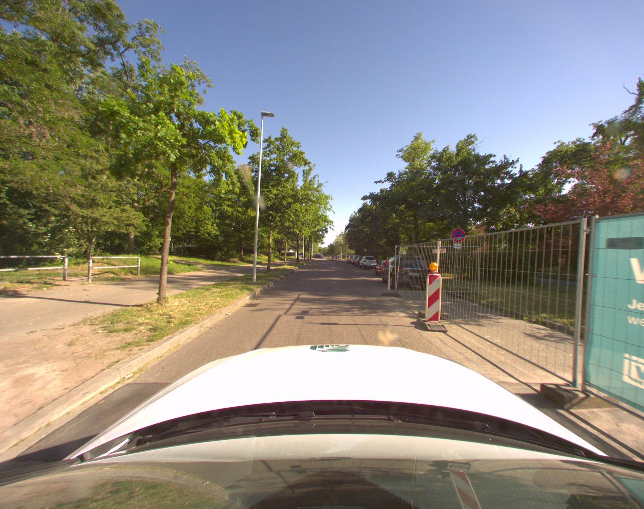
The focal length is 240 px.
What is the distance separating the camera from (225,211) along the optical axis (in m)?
28.4

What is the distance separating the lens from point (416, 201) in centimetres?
1911

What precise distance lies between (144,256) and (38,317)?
48.4 feet

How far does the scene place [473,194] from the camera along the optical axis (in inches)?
731

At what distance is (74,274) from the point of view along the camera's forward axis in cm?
1123

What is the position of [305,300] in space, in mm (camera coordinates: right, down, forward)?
(-714, 1610, 8295)

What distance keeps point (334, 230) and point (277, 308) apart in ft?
97.3

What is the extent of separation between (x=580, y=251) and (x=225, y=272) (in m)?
17.9

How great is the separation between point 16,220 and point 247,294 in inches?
596

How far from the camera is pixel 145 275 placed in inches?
483

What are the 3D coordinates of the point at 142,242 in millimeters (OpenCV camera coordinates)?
(-15523, -836, 20347)

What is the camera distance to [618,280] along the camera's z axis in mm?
2368

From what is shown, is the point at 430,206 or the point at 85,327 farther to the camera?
the point at 430,206

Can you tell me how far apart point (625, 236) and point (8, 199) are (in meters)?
23.0

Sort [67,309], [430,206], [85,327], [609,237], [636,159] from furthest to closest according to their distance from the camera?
[430,206]
[636,159]
[67,309]
[85,327]
[609,237]

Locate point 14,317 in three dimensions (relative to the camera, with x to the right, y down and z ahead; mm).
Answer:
(-6233, 1275, 4815)

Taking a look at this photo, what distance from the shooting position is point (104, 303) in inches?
254

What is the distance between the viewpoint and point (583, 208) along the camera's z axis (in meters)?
6.65

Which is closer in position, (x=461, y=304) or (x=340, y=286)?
(x=461, y=304)

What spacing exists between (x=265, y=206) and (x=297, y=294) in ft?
34.6

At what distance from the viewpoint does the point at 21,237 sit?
13.6m

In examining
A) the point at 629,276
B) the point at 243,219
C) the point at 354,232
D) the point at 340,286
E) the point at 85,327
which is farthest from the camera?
the point at 354,232

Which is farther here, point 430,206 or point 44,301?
point 430,206
